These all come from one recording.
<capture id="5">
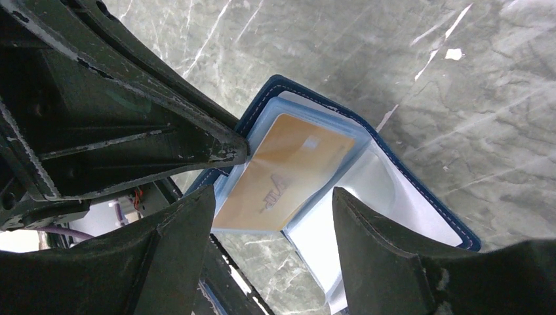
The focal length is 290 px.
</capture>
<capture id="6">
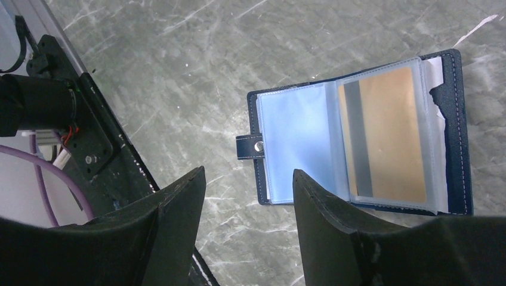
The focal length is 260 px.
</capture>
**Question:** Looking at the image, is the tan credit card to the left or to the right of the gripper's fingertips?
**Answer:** right

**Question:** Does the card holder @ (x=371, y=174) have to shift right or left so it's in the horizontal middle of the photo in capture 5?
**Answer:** left

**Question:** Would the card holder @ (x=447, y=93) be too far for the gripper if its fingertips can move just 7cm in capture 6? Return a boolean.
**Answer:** true

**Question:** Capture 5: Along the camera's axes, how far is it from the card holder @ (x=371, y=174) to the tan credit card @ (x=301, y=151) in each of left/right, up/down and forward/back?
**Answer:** left 4.3cm, up 1.4cm and back 1.8cm

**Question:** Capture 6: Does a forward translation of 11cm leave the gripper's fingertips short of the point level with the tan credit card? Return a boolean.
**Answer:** false

